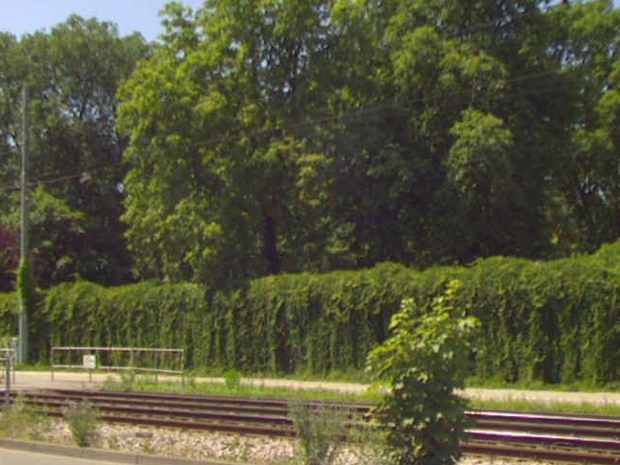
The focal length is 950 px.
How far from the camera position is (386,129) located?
107 feet

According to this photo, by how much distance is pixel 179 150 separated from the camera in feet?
105

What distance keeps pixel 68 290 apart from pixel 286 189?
9.59 metres

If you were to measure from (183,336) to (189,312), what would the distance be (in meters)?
0.75

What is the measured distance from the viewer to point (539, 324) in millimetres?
23115

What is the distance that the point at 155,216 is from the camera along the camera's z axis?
31.7m

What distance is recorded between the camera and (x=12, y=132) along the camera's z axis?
42.9m

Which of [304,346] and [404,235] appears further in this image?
[404,235]

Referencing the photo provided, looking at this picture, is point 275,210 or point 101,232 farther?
point 101,232

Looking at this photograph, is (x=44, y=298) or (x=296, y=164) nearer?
(x=296, y=164)

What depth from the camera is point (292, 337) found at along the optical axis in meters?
27.6

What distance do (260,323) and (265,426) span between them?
1244 centimetres

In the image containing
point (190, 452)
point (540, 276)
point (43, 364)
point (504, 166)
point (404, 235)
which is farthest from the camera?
point (43, 364)

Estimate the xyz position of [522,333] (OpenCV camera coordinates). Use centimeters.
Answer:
(511, 241, 2333)

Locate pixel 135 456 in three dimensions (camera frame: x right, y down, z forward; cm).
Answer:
(-208, 259, 1107)

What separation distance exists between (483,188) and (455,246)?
2967 millimetres

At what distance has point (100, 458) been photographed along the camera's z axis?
11.4 metres

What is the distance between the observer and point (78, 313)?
33681mm

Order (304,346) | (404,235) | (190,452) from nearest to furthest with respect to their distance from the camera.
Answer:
1. (190,452)
2. (304,346)
3. (404,235)

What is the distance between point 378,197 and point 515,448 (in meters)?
19.7

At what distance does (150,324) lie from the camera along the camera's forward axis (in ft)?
103

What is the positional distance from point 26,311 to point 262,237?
9304 mm

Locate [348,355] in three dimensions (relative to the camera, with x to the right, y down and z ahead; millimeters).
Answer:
(1043, 3317, 26412)
